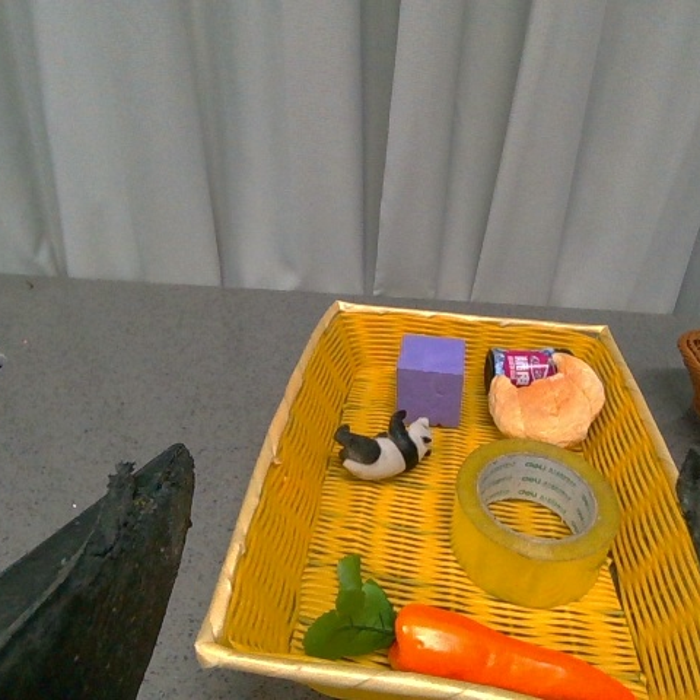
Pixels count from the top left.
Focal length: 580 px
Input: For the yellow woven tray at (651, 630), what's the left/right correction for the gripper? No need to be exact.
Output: right by 16cm
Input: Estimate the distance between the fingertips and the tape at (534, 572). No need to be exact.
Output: 29cm
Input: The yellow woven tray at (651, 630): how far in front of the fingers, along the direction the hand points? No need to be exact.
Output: 14cm
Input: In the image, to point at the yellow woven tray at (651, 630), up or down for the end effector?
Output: down
